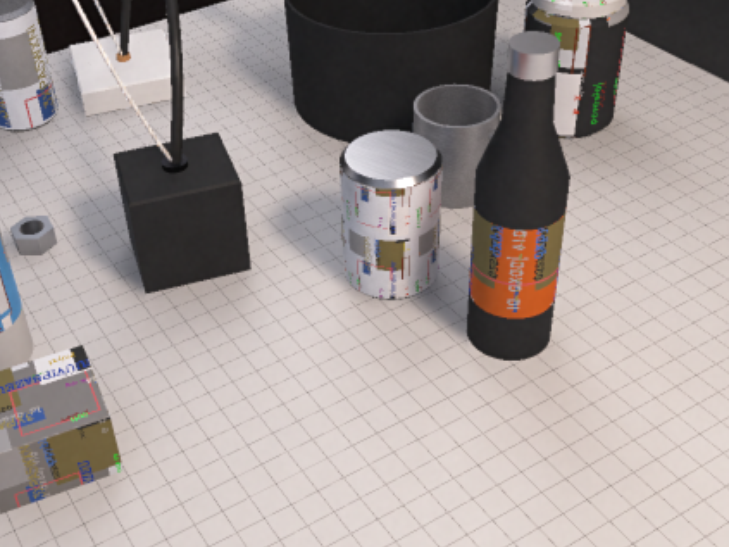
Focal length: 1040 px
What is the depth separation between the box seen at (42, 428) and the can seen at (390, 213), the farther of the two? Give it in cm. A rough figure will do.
11 centimetres
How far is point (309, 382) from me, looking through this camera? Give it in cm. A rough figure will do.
73 centimetres
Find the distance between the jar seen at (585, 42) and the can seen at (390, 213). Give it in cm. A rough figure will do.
28 centimetres
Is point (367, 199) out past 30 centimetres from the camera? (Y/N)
Y
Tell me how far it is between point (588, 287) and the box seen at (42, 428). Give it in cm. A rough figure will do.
42 centimetres
